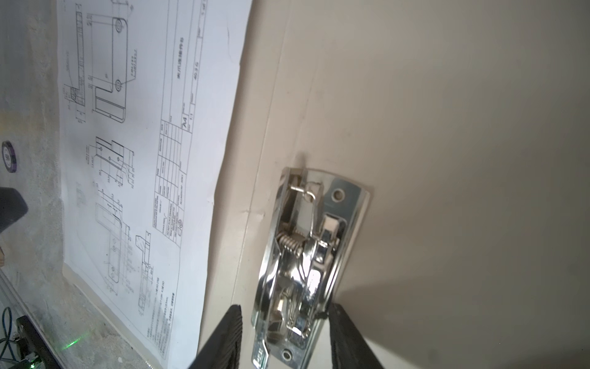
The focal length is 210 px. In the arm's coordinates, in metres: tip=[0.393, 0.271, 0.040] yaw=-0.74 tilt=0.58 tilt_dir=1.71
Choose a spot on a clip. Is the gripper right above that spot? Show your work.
Clip: at (306, 261)
Where the gripper would land: (294, 298)
Error right in the picture ≈ 0.007 m
Error up in the picture ≈ 0.020 m
Picture right, in the arm's axes = (cos(yaw), sin(yaw)) = (cos(-0.74), sin(-0.74)) = (0.738, -0.674)
Picture up, in the arm's axes = (-sin(yaw), cos(yaw)) = (0.674, 0.738)
Move = error right × picture right + error up × picture up = 0.007 × (0.738, -0.674) + 0.020 × (0.674, 0.738) = (0.019, 0.010) m
New position = tip + move = (0.393, 0.271) + (0.019, 0.010) = (0.412, 0.281) m
Distance to move = √(0.019² + 0.010²) = 0.021 m
Lined up (within 0.02 m)? 0.021 ≥ 0.02, so no
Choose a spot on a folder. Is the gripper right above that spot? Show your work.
Folder: at (447, 128)
Where the gripper would land: (294, 298)
Error right in the picture ≈ 0.059 m
Error up in the picture ≈ 0.075 m
Picture right, in the arm's axes = (cos(yaw), sin(yaw)) = (cos(-0.74), sin(-0.74)) = (0.738, -0.674)
Picture up, in the arm's axes = (-sin(yaw), cos(yaw)) = (0.674, 0.738)
Move = error right × picture right + error up × picture up = 0.059 × (0.738, -0.674) + 0.075 × (0.674, 0.738) = (0.094, 0.016) m
New position = tip + move = (0.393, 0.271) + (0.094, 0.016) = (0.487, 0.287) m
Distance to move = √(0.094² + 0.016²) = 0.095 m
Lined up (within 0.02 m)? 0.095 ≥ 0.02, so no
